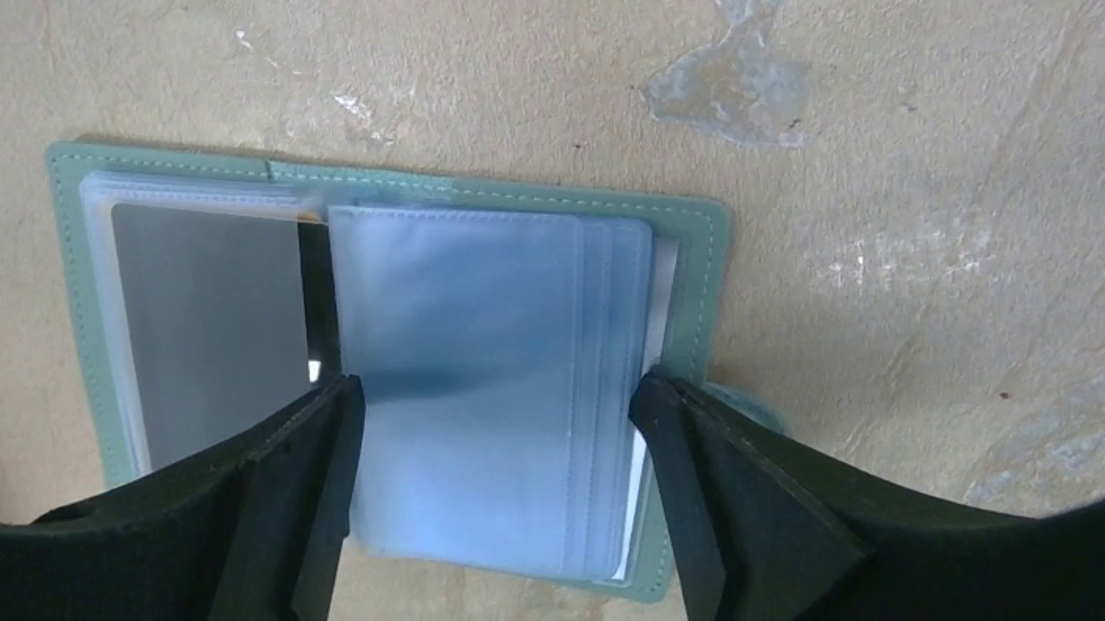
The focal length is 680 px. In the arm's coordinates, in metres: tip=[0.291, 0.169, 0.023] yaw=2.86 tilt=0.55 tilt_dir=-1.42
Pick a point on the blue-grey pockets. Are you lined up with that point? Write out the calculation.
Blue-grey pockets: at (489, 341)
Spot straight below the gripper: (518, 392)
Error right in the picture ~ -0.007 m
Error up in the picture ~ 0.013 m
Picture right, in the arm's axes = (cos(yaw), sin(yaw)) = (cos(2.86), sin(2.86)) = (-0.961, 0.278)
Picture up, in the arm's axes = (-sin(yaw), cos(yaw)) = (-0.278, -0.961)
Move = error right * picture right + error up * picture up = -0.007 * (-0.961, 0.278) + 0.013 * (-0.278, -0.961) = (0.003, -0.014) m
New position = tip + move = (0.291, 0.169) + (0.003, -0.014) = (0.294, 0.155) m
Length of the move = sqrt(0.003**2 + (-0.014)**2) = 0.014 m
Lined up (within 0.02 m)? 0.014 < 0.02, so yes
